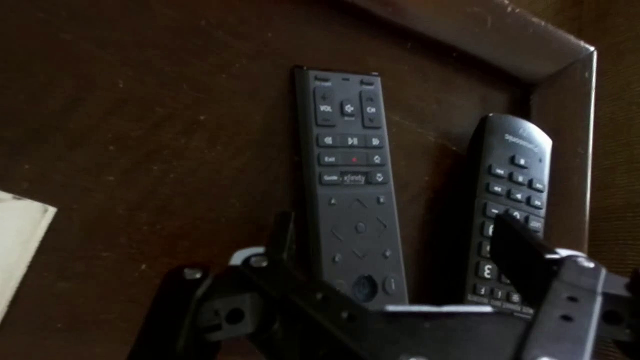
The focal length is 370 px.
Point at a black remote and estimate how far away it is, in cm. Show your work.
Position in the image: (352, 214)
Edges: (306, 191), (392, 181)
Size in pixels = √((392 − 306)² + (191 − 181)²) = 87 px
Physical size ≈ 4.3 cm
Depth = focal length × physical size / size in pixels = 370 × 4.3 / 87 = 18.3 cm
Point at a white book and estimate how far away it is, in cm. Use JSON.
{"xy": [25, 214], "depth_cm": 14.2}
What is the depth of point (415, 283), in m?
0.202
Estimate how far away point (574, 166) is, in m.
0.218
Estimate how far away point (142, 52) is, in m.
0.169
